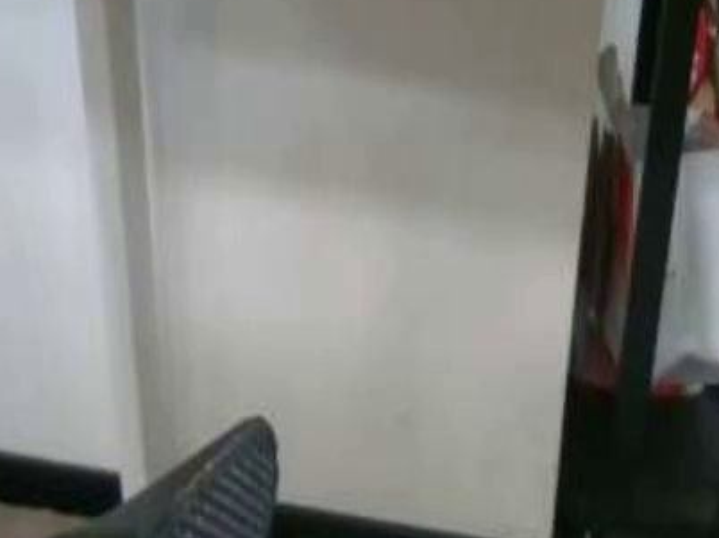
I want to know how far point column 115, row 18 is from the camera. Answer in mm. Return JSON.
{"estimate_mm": 826}
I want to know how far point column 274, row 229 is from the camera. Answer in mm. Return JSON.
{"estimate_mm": 934}
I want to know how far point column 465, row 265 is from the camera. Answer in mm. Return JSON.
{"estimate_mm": 891}
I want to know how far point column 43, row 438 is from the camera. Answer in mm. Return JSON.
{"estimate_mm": 1078}
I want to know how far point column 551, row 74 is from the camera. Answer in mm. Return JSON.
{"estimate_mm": 820}
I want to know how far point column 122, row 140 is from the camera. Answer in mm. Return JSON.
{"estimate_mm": 852}
